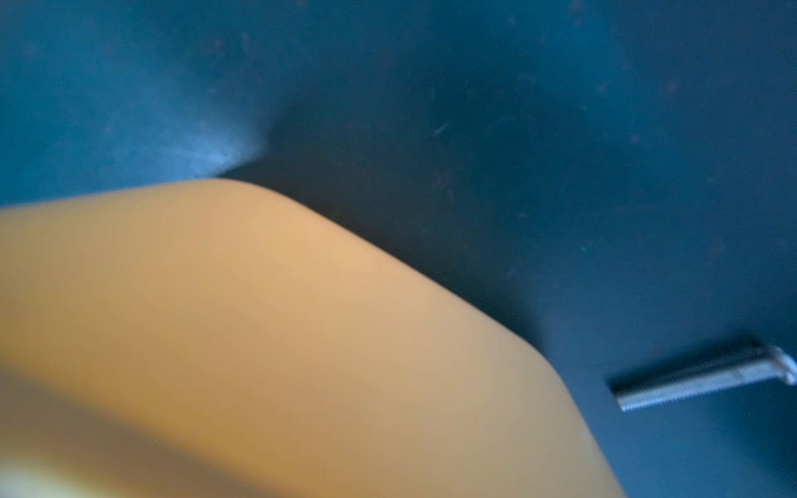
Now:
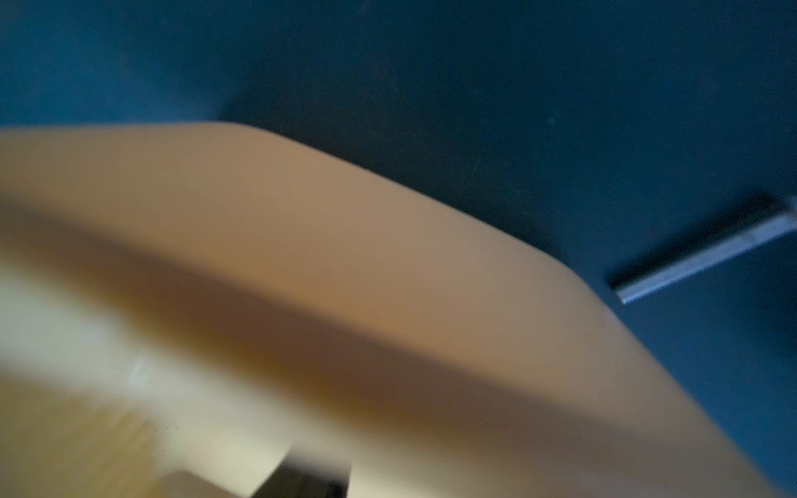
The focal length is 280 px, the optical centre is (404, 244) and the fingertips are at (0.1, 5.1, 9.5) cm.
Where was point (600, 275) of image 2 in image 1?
[602, 378]
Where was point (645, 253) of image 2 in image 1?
[646, 368]
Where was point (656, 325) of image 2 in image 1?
[656, 434]
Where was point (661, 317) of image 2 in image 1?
[661, 427]
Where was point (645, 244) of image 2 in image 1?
[647, 360]
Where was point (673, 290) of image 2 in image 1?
[670, 406]
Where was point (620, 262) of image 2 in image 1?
[621, 369]
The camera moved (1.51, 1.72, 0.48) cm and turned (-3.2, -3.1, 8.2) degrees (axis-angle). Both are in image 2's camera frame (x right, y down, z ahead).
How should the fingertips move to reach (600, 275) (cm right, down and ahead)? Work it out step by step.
Same point in image 1: (602, 378)
Lens distortion: small, but non-square pixels can throw off triangulation
Estimated depth ≈ 8.2 cm
Right of the camera = (x − centre x) × depth ÷ focal length = (600 − 404) × 8.2 ÷ 280 = 5.7 cm
Down from the camera = (y − centre y) × depth ÷ focal length = (275 − 244) × 8.2 ÷ 280 = 0.9 cm
Offset = (right, down, depth) − fingertips = (5.7, 0.9, 8.2) − (0.1, 5.1, 9.5) = (5.6, -4.2, -1.3) cm
Between the fingers? no
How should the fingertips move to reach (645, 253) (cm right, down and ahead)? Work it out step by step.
Same point in image 1: (646, 368)
Lens distortion: small, but non-square pixels can throw off triangulation
Estimated depth ≈ 7.8 cm
Right of the camera = (x − centre x) × depth ÷ focal length = (645 − 404) × 7.8 ÷ 280 = 6.7 cm
Down from the camera = (y − centre y) × depth ÷ focal length = (253 − 244) × 7.8 ÷ 280 = 0.3 cm
Offset = (right, down, depth) − fingertips = (6.7, 0.3, 7.8) − (0.1, 5.1, 9.5) = (6.6, -4.8, -1.7) cm
Between the fingers? no
